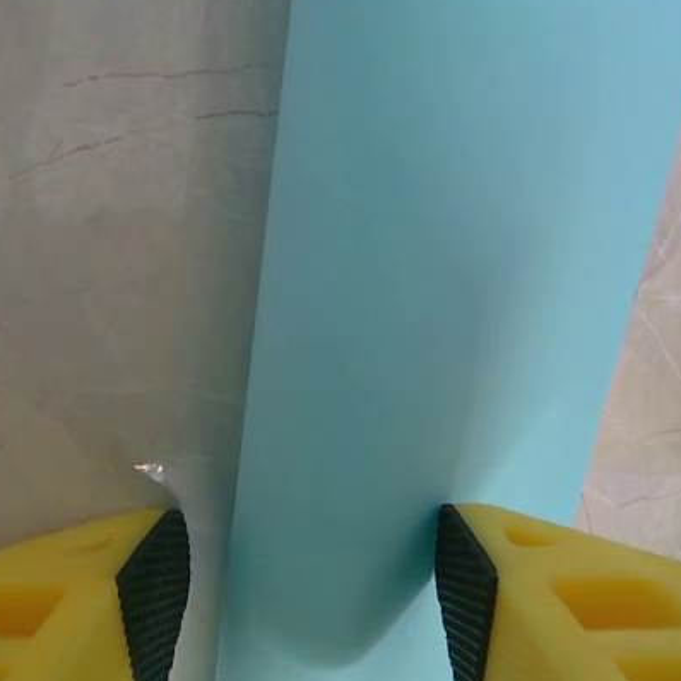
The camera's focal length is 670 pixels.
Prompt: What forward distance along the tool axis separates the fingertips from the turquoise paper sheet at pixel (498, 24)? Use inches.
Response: 1.1

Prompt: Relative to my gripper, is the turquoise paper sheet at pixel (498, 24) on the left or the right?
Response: right

